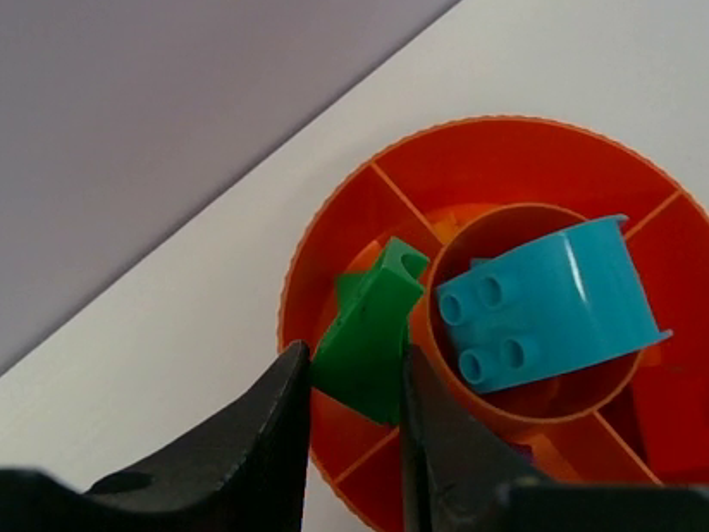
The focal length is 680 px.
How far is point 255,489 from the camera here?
2.78 inches

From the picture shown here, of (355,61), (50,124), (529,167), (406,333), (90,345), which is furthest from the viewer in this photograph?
(355,61)

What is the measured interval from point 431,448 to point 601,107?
303 millimetres

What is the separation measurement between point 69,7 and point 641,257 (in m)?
0.201

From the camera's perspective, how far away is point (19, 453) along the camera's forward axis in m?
0.283

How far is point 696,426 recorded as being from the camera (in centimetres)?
19.7

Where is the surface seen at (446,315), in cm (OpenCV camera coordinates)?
(2.5, 1.3, 17.8)

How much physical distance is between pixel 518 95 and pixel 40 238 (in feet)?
0.772

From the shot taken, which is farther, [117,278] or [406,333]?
[117,278]

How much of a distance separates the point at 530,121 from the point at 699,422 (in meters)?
0.109

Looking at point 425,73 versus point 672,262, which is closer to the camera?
point 672,262

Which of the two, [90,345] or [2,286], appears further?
[90,345]

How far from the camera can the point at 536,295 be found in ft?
0.518

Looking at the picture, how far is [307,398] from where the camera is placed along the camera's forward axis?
109mm

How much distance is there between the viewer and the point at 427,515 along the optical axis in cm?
3.3

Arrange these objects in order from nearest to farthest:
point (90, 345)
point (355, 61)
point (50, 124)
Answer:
point (50, 124) < point (90, 345) < point (355, 61)

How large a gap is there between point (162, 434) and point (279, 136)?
0.490 ft

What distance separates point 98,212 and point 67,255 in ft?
0.074

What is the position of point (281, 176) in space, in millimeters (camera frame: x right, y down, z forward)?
(-35, -43, 328)

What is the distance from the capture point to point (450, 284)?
0.180 m

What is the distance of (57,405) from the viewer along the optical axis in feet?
0.950

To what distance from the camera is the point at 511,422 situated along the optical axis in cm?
17.6

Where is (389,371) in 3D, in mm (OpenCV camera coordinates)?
(7, 21, 137)
